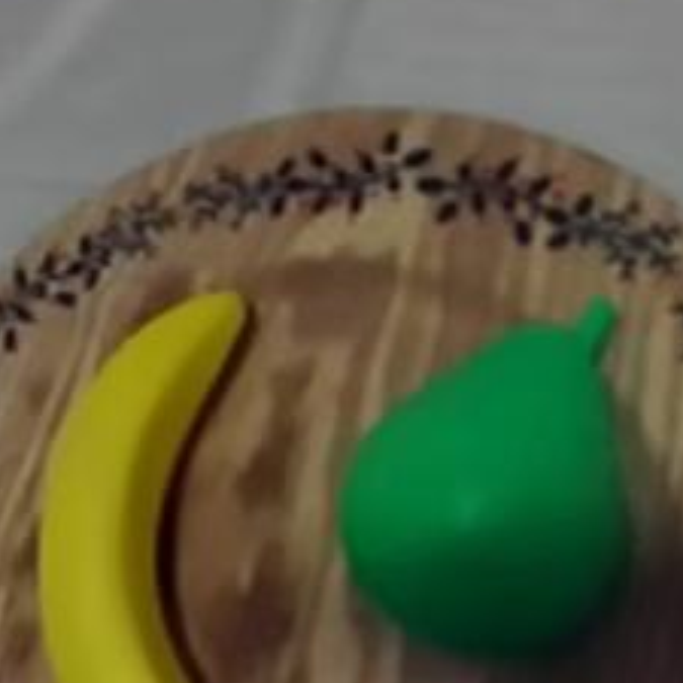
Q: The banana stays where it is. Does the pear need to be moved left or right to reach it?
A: left
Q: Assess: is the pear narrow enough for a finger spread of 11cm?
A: yes
